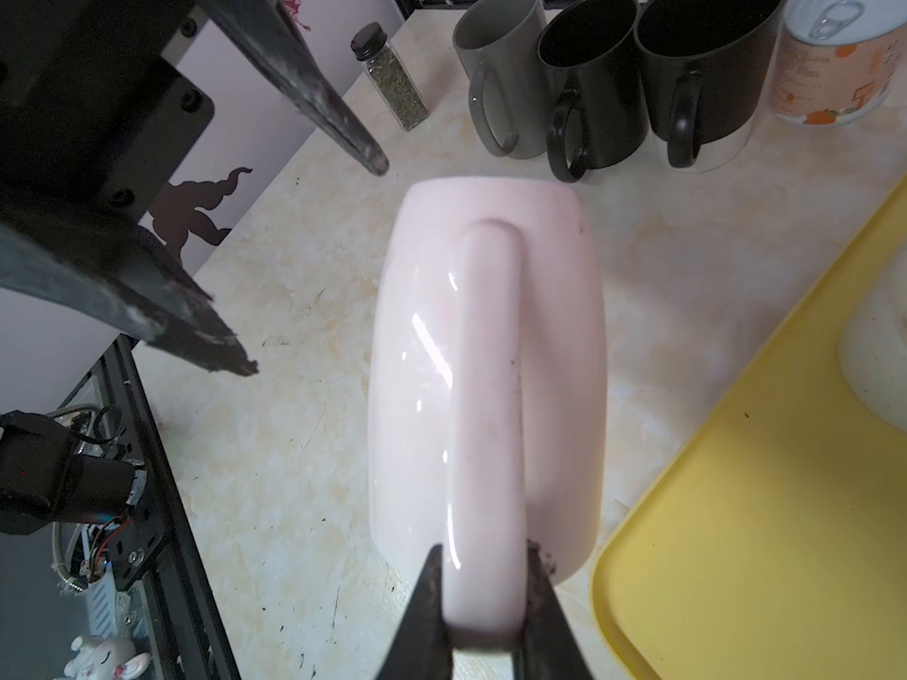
the small can near (846, 40) vs the yellow tray farther - the small can
the mug near (487, 390) longest visible dimension - 92 mm
the mug near (487, 390) - width - 65 mm
the mug near (487, 390) distance from viewpoint - 77 mm
depth to the black cup near (582, 72) - 296 mm
